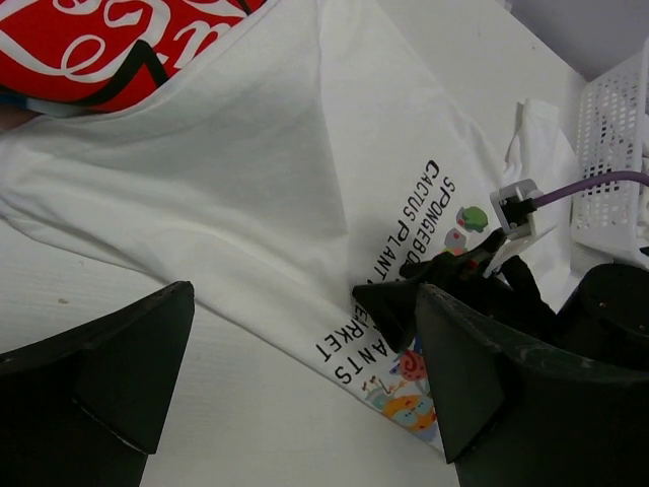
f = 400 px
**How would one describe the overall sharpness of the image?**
Slightly soft and grainy

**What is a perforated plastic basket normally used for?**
Storing or carrying items

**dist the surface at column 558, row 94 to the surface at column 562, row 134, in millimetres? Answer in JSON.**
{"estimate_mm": 66}

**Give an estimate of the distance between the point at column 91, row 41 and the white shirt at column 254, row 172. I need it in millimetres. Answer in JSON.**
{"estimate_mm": 137}

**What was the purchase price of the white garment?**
The price of the white garment cannot be determined from the photo.

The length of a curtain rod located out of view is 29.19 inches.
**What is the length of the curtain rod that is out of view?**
29.19 inches

